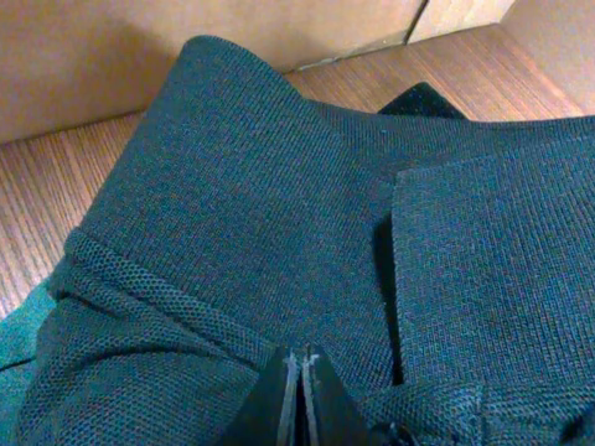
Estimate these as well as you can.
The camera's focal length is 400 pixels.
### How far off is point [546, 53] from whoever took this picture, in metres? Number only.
0.335

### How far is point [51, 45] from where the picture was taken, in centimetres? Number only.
18.2

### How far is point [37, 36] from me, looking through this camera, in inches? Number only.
6.9

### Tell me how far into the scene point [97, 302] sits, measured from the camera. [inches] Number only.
4.8

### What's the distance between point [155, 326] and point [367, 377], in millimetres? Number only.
79

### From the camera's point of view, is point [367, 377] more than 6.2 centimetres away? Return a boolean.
true

